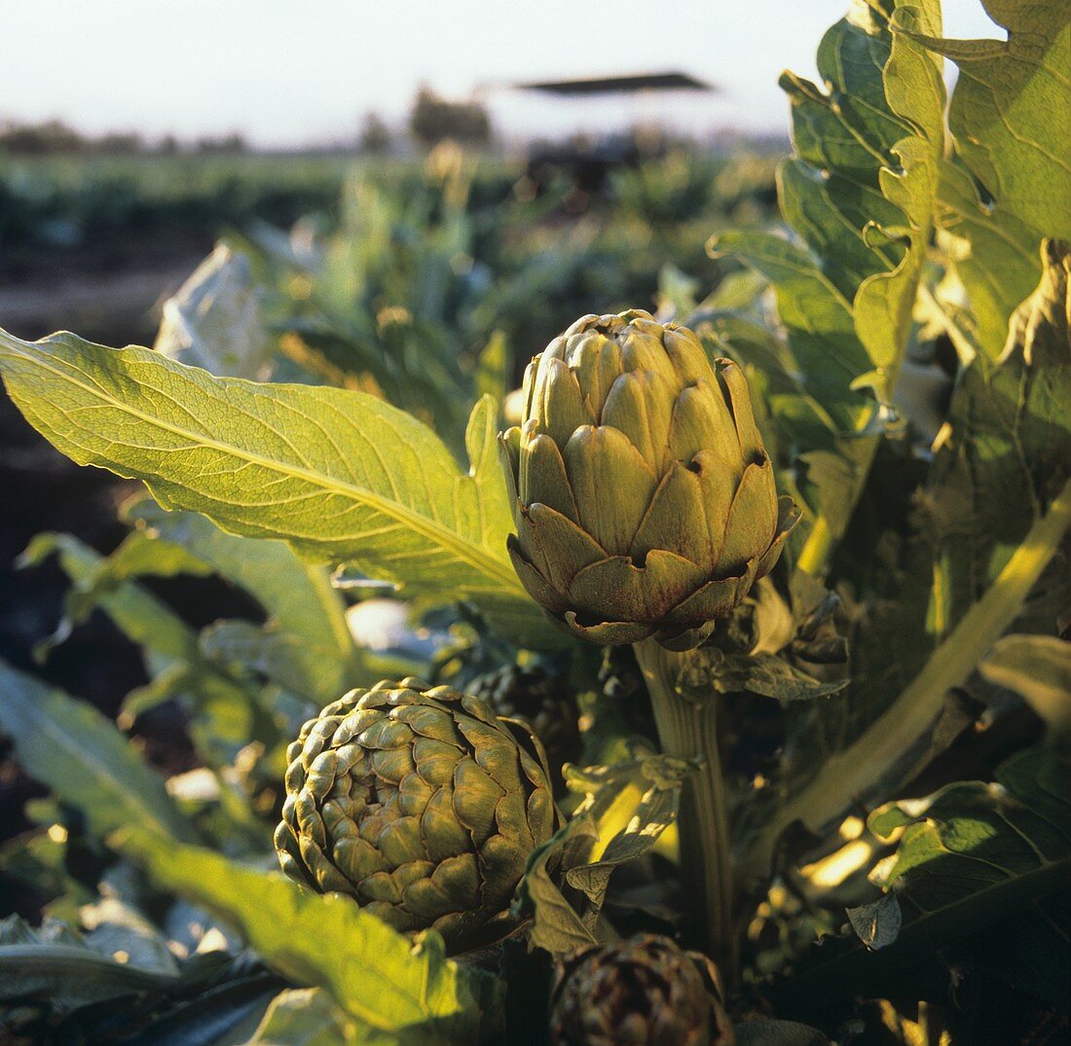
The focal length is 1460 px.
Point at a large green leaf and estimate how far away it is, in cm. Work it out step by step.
Position in the image: (321, 940)
Edges: (126, 837), (475, 1024)
Size in pixels = √((475 - 126)² + (1024 - 837)²) = 396 px
Physical size ≈ 11.0 cm
Distance = focal length × physical size / size in pixels = 1460 × 11.0 / 396 = 40.6 cm
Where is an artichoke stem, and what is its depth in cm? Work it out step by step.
Position in the image: (694, 807)
Edges: (652, 639), (729, 980)
Size in pixels = √((729 - 652)² + (980 - 639)²) = 350 px
Physical size ≈ 12.9 cm
Distance = focal length × physical size / size in pixels = 1460 × 12.9 / 350 = 53.8 cm
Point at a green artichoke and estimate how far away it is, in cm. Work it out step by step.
Position in the image: (639, 484)
Edges: (609, 317), (671, 648)
Size in pixels = √((671 - 609)² + (648 - 317)²) = 337 px
Physical size ≈ 10.3 cm
Distance = focal length × physical size / size in pixels = 1460 × 10.3 / 337 = 44.6 cm
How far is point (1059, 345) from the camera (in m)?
0.526
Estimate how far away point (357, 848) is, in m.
0.464
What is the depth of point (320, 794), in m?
0.476
